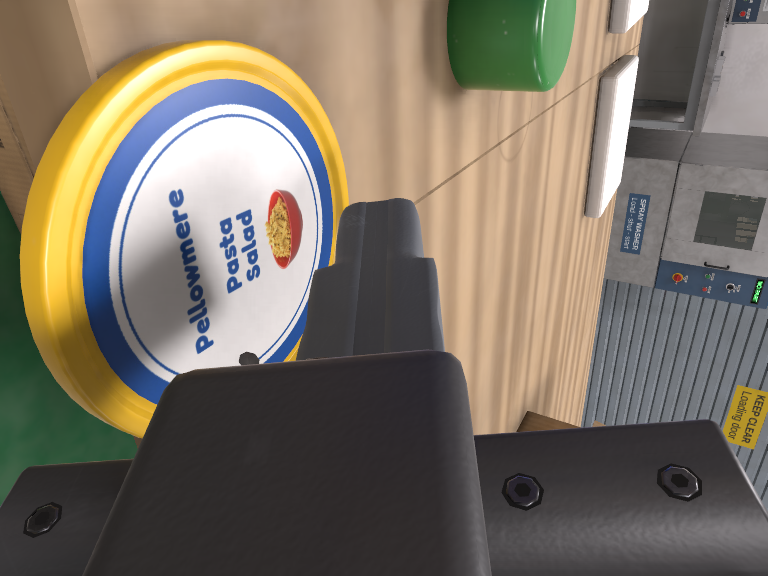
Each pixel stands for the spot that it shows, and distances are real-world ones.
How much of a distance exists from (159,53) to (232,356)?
3.47 inches

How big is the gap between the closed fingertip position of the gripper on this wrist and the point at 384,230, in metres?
0.021

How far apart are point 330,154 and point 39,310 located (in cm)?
10.7

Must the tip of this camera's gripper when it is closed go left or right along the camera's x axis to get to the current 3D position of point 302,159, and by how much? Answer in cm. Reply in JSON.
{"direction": "left", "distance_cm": 2.7}

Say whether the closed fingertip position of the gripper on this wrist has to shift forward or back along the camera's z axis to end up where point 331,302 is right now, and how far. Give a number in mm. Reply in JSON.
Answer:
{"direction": "back", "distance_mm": 42}

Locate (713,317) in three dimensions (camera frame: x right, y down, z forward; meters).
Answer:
(2.590, 0.232, 4.404)

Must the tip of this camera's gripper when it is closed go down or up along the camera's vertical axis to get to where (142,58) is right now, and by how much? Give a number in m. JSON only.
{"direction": "up", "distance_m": 0.041}

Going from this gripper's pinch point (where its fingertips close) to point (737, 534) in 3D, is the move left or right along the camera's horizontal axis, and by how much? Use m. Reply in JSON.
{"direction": "right", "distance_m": 0.037}

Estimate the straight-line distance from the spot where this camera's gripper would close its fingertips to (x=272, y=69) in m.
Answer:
0.060

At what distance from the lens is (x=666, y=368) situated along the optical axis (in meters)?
4.797

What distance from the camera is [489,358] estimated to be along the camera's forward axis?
1.471 ft

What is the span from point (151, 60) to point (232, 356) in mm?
87

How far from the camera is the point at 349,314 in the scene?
0.112m

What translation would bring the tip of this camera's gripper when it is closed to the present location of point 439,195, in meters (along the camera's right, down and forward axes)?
(0.030, -0.037, 0.143)

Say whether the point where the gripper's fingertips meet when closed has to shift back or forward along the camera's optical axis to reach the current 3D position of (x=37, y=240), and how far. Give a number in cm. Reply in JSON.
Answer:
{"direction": "back", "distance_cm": 4.1}

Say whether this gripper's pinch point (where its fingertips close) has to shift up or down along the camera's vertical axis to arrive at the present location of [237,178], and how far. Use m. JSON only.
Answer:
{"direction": "up", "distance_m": 0.019}

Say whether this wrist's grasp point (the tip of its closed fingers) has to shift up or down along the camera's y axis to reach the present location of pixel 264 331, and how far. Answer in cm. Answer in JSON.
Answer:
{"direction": "down", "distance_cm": 2.7}

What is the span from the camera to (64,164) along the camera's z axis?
11.7 centimetres

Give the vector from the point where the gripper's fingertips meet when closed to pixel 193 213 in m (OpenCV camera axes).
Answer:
(-0.051, -0.007, -0.008)

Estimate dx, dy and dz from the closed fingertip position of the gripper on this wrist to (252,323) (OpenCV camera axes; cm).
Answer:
(-4.2, 2.4, 2.2)
